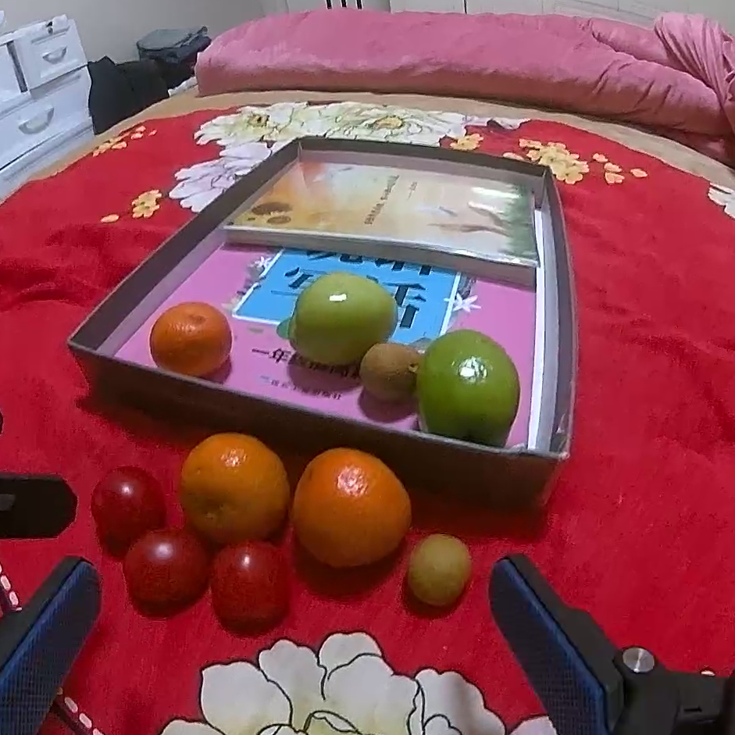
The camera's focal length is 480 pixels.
the orange seen at <352, 511> span across = 4.0cm
width of the smaller red tomato seen at <253, 571> in scene = 2.7cm
the orange seen at <352, 511> range from camera = 15.2cm
farther target (the pink quilt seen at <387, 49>, the smaller red tomato seen at <253, 571>) = The pink quilt
camera-to-brighter green fruit seen at <465, 377> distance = 15.9cm
